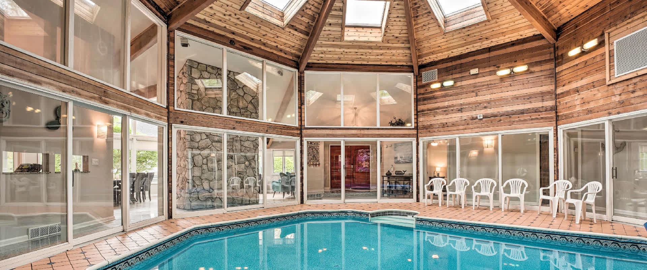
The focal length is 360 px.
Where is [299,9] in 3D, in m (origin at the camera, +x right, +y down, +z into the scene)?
(-0.55, -2.81, 8.00)

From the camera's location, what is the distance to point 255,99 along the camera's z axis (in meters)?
8.93

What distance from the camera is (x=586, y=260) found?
16.0 feet

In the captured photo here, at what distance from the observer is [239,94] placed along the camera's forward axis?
856cm

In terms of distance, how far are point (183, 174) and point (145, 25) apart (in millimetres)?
2967

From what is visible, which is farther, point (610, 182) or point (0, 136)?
point (610, 182)

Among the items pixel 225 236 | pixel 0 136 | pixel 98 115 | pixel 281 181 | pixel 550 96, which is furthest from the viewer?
pixel 281 181

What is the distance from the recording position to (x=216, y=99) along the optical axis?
8.02 m

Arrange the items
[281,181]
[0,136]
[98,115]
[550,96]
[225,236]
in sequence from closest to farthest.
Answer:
[0,136] < [98,115] < [225,236] < [550,96] < [281,181]

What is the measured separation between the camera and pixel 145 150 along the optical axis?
6598mm

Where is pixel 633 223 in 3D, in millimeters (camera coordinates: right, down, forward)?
(5412, 1545, 6234)

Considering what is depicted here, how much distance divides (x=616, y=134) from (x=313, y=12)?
657cm

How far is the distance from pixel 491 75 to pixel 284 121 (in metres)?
5.35

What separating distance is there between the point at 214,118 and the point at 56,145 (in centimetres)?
345

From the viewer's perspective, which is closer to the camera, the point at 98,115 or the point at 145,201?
the point at 98,115

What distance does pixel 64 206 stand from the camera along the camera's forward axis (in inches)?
182

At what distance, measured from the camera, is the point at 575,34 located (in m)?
7.23

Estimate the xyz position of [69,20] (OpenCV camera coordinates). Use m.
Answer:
(-3.35, -1.51, 4.72)

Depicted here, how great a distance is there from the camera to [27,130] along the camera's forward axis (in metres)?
4.22

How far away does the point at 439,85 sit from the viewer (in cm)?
962

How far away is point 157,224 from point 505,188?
7.79m

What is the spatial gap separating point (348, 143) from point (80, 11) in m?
6.78

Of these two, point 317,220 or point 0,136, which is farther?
point 317,220
